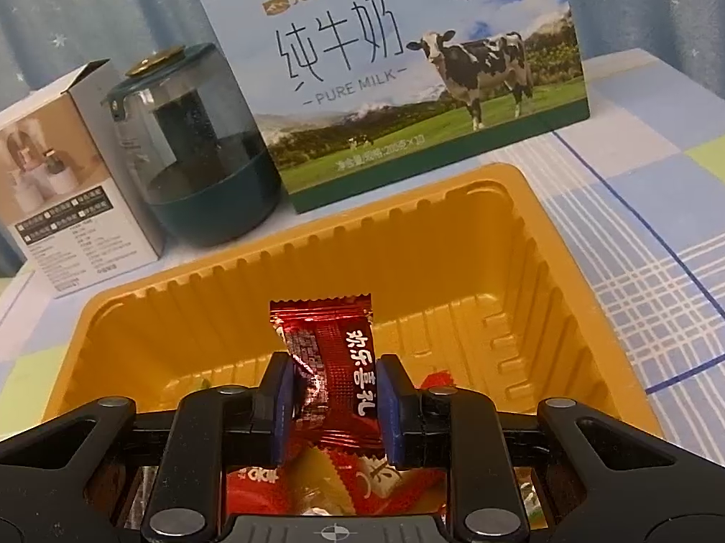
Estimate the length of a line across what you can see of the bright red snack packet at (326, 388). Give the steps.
True size ≈ 4.3 cm
Edges: (319, 300), (331, 447)
Size in pixels = sqrt((331 - 319)^2 + (447 - 300)^2) = 147 px
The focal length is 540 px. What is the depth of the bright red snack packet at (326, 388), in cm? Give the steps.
Distance from the camera = focal length * true size / size in pixels = 540 * 4.3 / 147 = 15.8 cm
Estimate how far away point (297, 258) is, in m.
0.297
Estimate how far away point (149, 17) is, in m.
0.700
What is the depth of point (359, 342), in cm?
15.0
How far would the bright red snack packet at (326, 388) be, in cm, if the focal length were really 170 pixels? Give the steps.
Distance from the camera = focal length * true size / size in pixels = 170 * 4.3 / 147 = 5.0 cm
